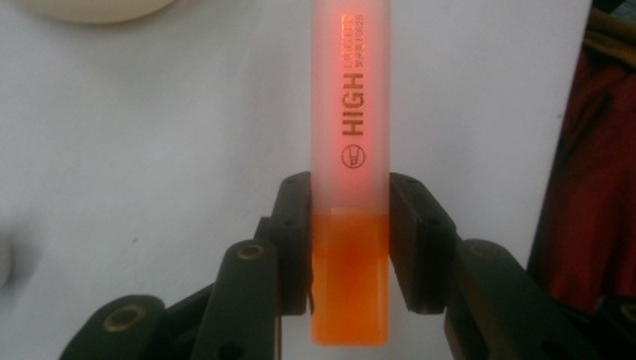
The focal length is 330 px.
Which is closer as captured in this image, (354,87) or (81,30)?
(354,87)

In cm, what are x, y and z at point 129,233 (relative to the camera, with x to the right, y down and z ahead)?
(-7.2, 2.1, 12.5)

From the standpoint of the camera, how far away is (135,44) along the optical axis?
13.7 cm

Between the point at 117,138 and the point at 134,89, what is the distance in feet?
0.072

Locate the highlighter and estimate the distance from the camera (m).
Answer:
[350, 150], 0.080 m

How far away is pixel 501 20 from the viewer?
169 millimetres

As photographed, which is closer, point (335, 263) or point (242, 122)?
point (335, 263)

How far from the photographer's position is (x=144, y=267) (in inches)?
4.87

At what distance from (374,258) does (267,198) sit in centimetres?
6.5

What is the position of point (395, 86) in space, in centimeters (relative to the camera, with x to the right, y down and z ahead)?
(3.7, -4.4, 15.3)

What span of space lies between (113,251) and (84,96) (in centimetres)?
6.4

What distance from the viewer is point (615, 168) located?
0.218m

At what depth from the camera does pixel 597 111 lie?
0.743 feet

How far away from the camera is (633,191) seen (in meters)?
0.212

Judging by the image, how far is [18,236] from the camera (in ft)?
0.390

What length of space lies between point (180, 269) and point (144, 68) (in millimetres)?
85

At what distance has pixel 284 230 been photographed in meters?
0.072

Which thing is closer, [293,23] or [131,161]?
[131,161]
